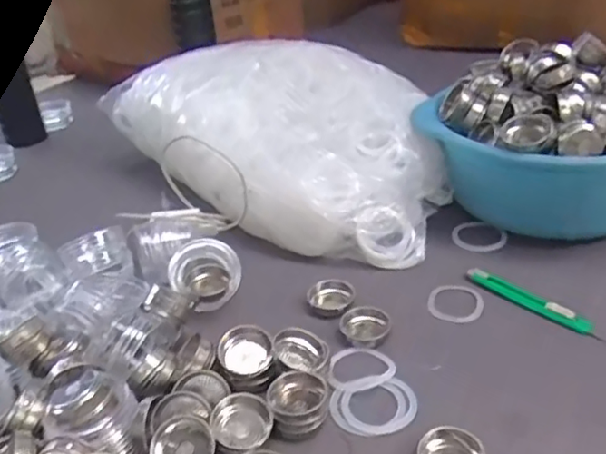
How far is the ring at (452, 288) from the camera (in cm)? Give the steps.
Endpoints: (427, 304), (484, 304)
Physical size ≈ 5.4 cm
Size in the image = 484 - 427 = 57 px
Focal length ≈ 600 px
Distance from the camera = focal length * physical size / size in the image = 600 * 5.4 / 57 = 56.8 cm
